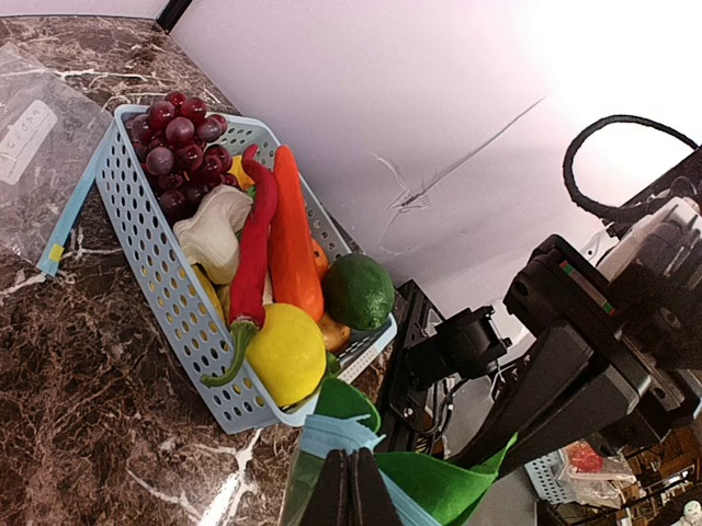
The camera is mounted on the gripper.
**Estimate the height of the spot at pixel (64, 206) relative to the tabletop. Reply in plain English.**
The spot at pixel (64, 206) is 0 mm above the tabletop.

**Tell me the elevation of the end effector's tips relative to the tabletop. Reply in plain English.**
The tool tip's height over the tabletop is 203 mm.

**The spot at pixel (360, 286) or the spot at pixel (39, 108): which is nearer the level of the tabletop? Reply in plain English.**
Of the spot at pixel (360, 286) and the spot at pixel (39, 108), the spot at pixel (39, 108) is lower.

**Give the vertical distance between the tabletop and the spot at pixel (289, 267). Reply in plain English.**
Measured up from the tabletop, the spot at pixel (289, 267) is at 89 mm.

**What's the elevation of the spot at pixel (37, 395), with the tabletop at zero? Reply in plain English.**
Relative to the tabletop, the height of the spot at pixel (37, 395) is 0 mm.

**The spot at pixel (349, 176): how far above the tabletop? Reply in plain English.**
Measured up from the tabletop, the spot at pixel (349, 176) is at 39 mm.

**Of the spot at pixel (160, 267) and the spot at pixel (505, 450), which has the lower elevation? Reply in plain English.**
The one that's lower is the spot at pixel (160, 267).

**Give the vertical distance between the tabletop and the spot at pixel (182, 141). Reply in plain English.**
Measured up from the tabletop, the spot at pixel (182, 141) is at 125 mm.

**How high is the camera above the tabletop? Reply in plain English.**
The camera is 275 mm above the tabletop.

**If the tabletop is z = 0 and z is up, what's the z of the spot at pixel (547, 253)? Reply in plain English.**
Relative to the tabletop, the height of the spot at pixel (547, 253) is 267 mm.

